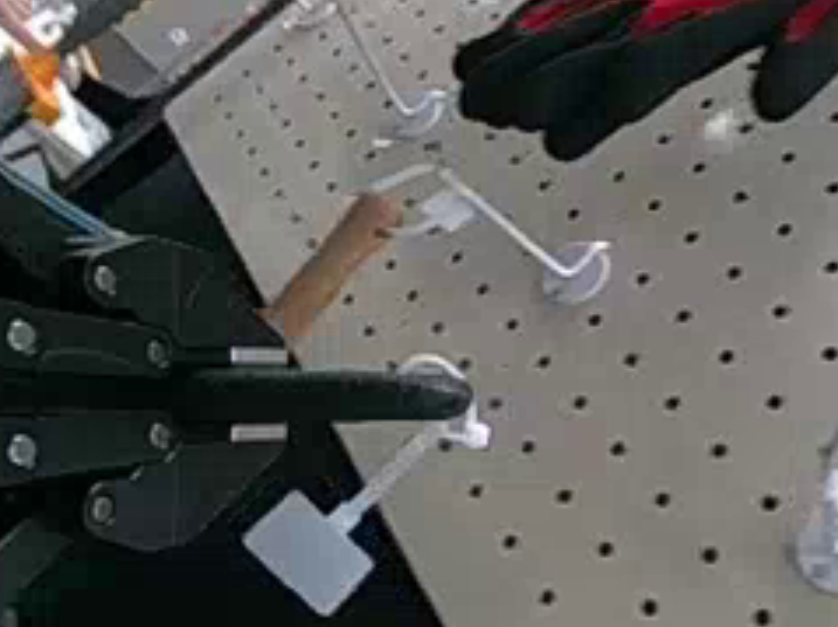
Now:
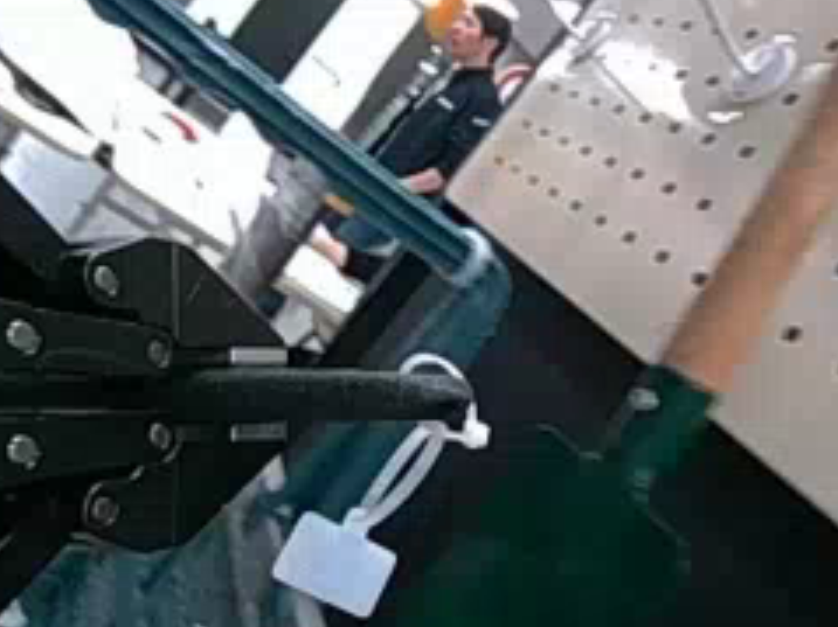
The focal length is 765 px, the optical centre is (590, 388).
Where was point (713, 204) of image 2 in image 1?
hidden
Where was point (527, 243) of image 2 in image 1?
[220, 191]
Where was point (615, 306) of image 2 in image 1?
[270, 272]
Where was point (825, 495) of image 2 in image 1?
[353, 447]
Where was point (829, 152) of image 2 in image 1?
[337, 258]
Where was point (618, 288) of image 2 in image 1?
[276, 258]
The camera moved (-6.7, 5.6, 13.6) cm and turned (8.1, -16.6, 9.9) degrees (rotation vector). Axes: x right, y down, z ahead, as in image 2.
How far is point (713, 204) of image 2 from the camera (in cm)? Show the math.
Same point in image 1: hidden, so can't triangulate
Depth ≈ 33.2 cm
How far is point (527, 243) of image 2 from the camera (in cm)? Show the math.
Same point in image 1: (220, 191)
Lens distortion: small
With the camera's turn undone = (220, 191) rotated by (-8.1, 16.6, -9.9) degrees = (454, 357)
Disparity in y = 357 − 243 = 114 px
Pixels from centre = 357 − 388 = -31 px
Depth = (focal length × move down − pixels from centre × move ahead) ÷ disparity = (765 × 5.6 − (-31) × 13.6) ÷ 114 = (4284 − (-421.6)) ÷ 114 = 4705.6 ÷ 114 = 41.3 cm
